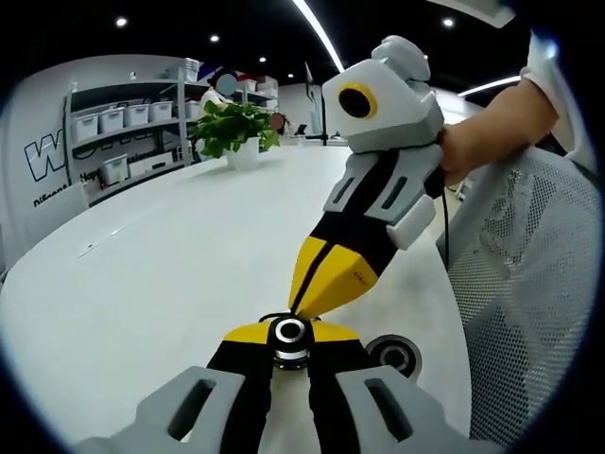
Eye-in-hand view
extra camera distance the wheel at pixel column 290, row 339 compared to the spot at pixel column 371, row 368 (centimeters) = 5.6
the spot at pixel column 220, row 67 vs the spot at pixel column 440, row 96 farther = spot at pixel column 440, row 96
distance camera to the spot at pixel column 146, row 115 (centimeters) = 136.7
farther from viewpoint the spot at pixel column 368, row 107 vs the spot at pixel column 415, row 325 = spot at pixel column 415, row 325
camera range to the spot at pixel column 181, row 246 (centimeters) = 25.1
